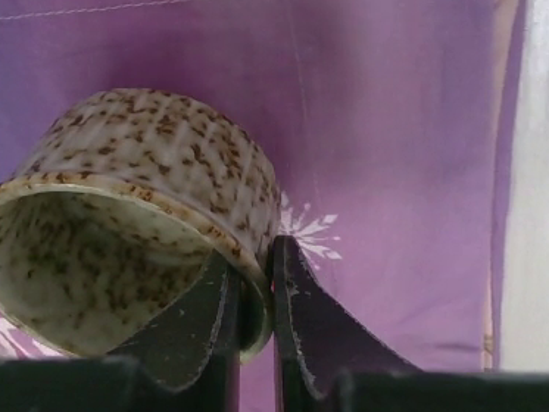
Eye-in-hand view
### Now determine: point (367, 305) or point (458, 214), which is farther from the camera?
point (367, 305)

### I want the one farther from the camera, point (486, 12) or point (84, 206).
point (84, 206)

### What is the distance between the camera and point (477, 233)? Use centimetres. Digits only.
16.8

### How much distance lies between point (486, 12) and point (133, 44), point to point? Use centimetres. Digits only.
8.7

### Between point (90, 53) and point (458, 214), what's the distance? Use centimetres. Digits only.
11.1

